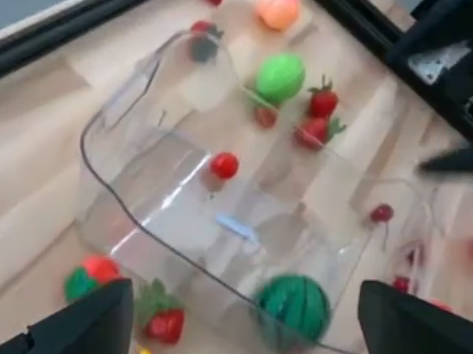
> Would the small green striped melon at (x=292, y=306) remain out ahead of the end effector after it moves 19 inches forward? Answer in JSON.
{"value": false}
> With respect to the gripper, is the small green striped melon at (x=292, y=306) located on the left or on the right? Answer in JSON.
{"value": "right"}
> To have my jaws aim straight at the small green striped melon at (x=292, y=306), which way in my camera view: up or down? Answer in JSON.
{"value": "down"}
